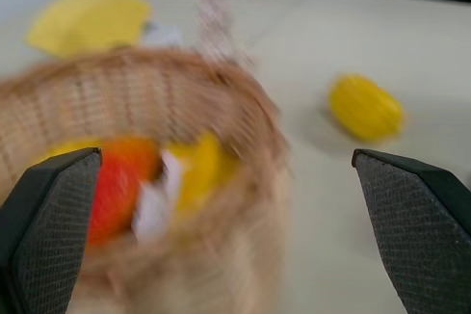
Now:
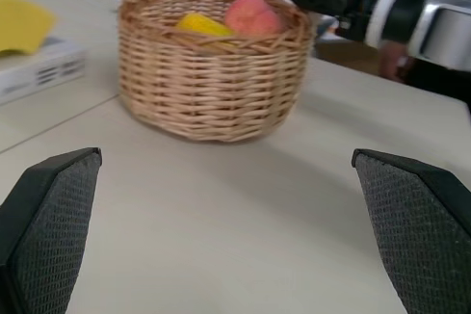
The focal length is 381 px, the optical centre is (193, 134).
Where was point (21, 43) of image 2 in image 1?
[126, 37]
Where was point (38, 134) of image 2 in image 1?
hidden
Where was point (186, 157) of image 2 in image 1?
[303, 131]
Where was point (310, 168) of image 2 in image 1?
[434, 128]
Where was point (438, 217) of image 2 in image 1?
on the gripper
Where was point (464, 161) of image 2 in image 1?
out of view
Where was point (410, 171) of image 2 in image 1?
on the gripper
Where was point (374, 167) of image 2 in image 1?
on the gripper
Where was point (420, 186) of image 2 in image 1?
on the gripper
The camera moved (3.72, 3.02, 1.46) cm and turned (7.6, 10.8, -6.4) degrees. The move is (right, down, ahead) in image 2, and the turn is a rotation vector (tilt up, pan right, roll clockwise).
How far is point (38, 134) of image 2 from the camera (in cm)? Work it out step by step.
In image 1: hidden, so can't triangulate
Estimated depth ≈ 34.3 cm
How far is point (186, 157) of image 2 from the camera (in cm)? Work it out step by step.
In image 1: (303, 131)
Lens distortion: small
Corrected for the turn = (303, 131) rotated by (-7.6, -10.8, 6.4) degrees = (226, 189)
Disparity in x = 226 - 186 = 40 px
Pixels from centre = 226 - 193 = 33 px
Depth = (focal length · move right - pixels from centre · move ahead) / disparity = (381 · 3.72 - 33 · 1.46) / 40 = (1417.32 - 48.18) / 40 = 1369.14 / 40 = 34.2 cm
